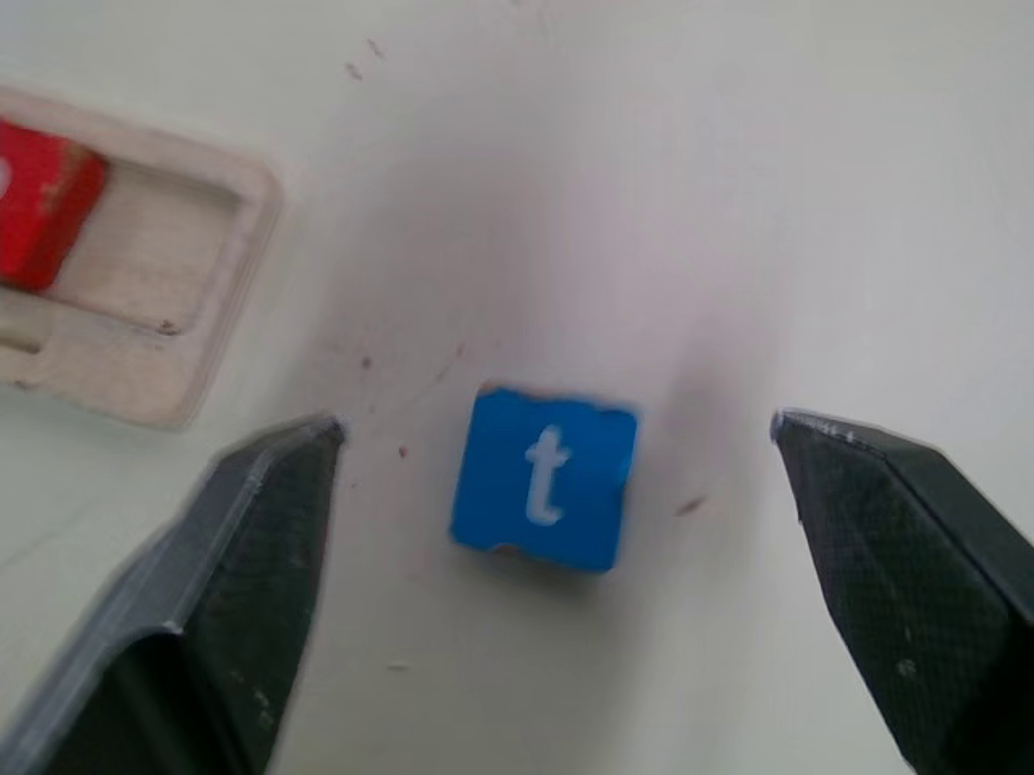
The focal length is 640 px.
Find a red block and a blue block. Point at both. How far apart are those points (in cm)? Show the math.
Red block: at (52, 178), depth: about 13.0 cm
Blue block: at (546, 460), depth: about 11.3 cm
Offset across the image: about 11.6 cm
Depth offset = 13.0 - 11.3 = 1.7 cm
Distance = sqrt(offset across the image^2 + depth offset^2) = sqrt(11.6^2 + 1.7^2) = 11.7 cm
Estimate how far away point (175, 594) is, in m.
0.06
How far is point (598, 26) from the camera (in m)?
0.15
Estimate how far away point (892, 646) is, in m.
0.07
